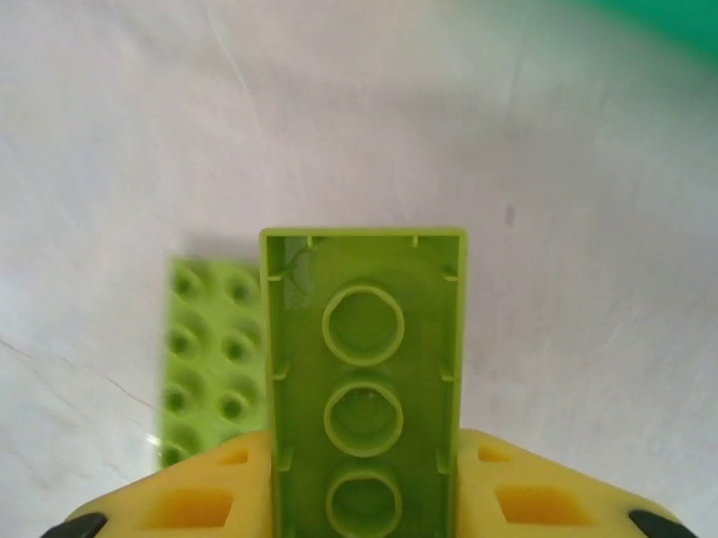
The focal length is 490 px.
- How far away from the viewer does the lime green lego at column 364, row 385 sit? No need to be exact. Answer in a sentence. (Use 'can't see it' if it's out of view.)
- The lime green lego at column 364, row 385 sits 8 cm from the camera.
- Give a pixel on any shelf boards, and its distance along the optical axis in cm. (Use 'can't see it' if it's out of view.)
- can't see it
